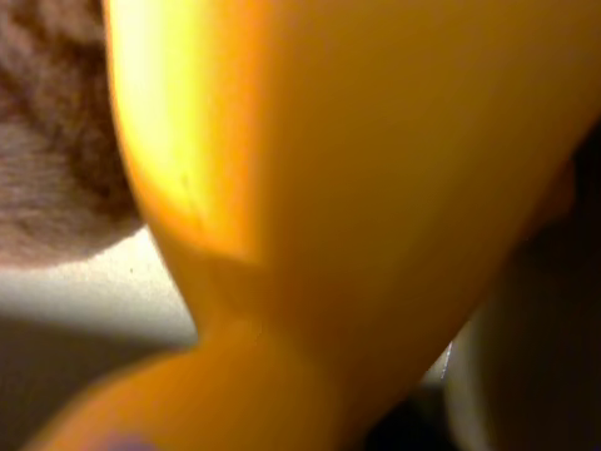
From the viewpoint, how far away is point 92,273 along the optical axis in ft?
0.429

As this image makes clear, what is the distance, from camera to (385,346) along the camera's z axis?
62mm

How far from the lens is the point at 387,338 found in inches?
2.44

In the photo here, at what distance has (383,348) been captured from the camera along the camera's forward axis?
63mm

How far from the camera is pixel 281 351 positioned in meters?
0.058
